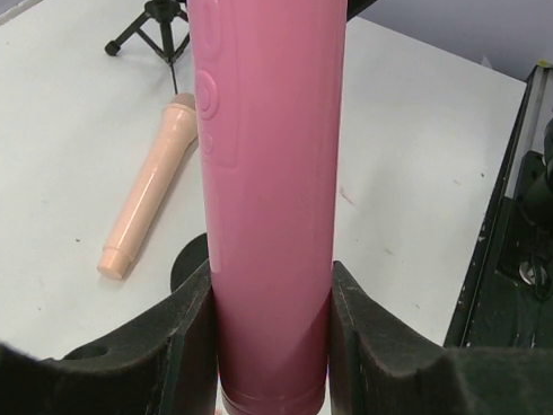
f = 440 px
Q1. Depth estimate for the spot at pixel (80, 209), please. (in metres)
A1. 0.482 m

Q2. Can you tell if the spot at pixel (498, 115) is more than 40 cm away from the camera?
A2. Yes

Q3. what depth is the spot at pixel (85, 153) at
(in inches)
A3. 20.7 in

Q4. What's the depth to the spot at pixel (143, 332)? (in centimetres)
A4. 8.8 cm

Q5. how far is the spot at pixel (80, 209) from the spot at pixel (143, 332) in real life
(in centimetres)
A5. 43.6 cm

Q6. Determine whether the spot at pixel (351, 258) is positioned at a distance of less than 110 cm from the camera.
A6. Yes

